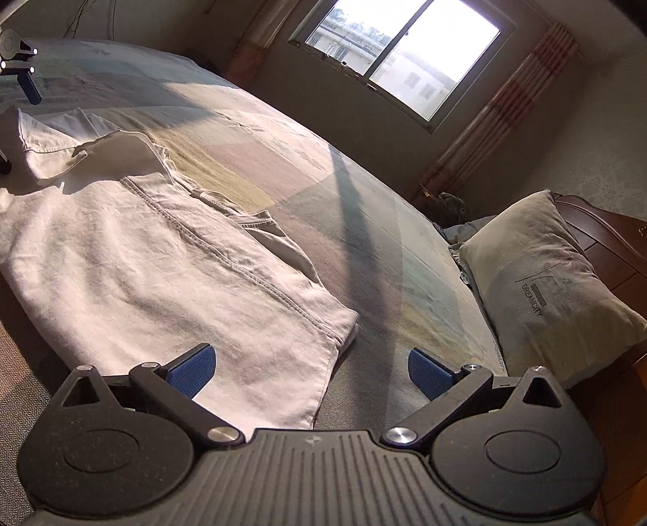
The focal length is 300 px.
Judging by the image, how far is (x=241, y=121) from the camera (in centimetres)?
69.9

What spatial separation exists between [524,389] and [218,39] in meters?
3.004

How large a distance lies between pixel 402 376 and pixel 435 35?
9.426 feet

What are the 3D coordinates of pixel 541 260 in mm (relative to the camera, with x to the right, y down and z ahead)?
(597, -43, 624)

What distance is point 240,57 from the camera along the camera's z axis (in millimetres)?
2007

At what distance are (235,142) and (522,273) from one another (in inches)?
29.74

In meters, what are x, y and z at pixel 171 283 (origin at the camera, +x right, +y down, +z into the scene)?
(-0.116, 0.005, 0.228)

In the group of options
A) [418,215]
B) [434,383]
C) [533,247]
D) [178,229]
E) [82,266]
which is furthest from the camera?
[418,215]

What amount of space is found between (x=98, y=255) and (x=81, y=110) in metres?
0.327

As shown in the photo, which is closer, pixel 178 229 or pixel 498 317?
pixel 178 229

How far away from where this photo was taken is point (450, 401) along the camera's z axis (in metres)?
0.071

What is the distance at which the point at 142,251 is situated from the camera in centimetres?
23.3

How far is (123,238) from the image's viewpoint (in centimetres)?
22.6

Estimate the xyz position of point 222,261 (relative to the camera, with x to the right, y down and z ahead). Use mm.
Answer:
(-88, -15, 283)

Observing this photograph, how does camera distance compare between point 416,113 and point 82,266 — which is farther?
point 416,113

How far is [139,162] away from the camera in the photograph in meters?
0.306

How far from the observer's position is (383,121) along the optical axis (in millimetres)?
2215

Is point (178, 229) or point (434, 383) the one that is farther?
point (178, 229)

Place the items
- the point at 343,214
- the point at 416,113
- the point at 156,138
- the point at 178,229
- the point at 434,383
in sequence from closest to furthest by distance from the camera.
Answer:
1. the point at 434,383
2. the point at 178,229
3. the point at 156,138
4. the point at 343,214
5. the point at 416,113

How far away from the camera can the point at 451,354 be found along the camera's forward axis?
1.419 feet

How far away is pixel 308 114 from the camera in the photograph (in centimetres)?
229.4

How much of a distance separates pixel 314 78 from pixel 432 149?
1167 mm

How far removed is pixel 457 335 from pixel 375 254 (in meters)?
0.214
